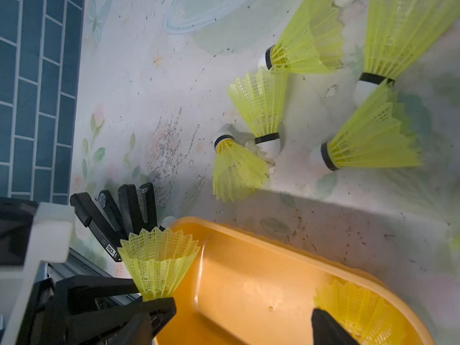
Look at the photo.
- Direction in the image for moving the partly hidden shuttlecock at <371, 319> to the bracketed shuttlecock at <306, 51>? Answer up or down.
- up
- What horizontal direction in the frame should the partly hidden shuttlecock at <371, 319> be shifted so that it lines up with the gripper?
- left
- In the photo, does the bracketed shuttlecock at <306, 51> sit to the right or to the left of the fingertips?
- right
